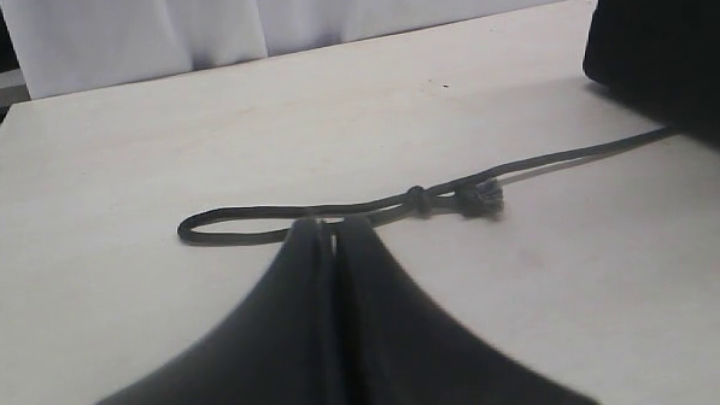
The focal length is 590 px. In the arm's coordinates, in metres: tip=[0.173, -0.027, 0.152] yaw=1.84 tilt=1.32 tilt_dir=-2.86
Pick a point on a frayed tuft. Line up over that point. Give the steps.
Frayed tuft: at (479, 195)
Going straight down, the gripper lands: below the picture
Error right in the picture ≈ 0.087 m
Error up in the picture ≈ 0.233 m
Picture right, in the arm's axes = (cos(yaw), sin(yaw)) = (cos(1.84), sin(1.84)) = (-0.266, 0.964)
Picture up, in the arm's axes = (-sin(yaw), cos(yaw)) = (-0.964, -0.266)
Move = error right · picture right + error up · picture up = 0.087 · (-0.266, 0.964) + 0.233 · (-0.964, -0.266) = (-0.248, 0.022) m
Target = tip + move = (0.173, -0.027) + (-0.248, 0.022) = (-0.075, -0.005) m
Distance to move = √((-0.248)² + 0.022²) = 0.249 m
Lined up before the move (within 0.02 m)? 0.249 ≥ 0.02, so no
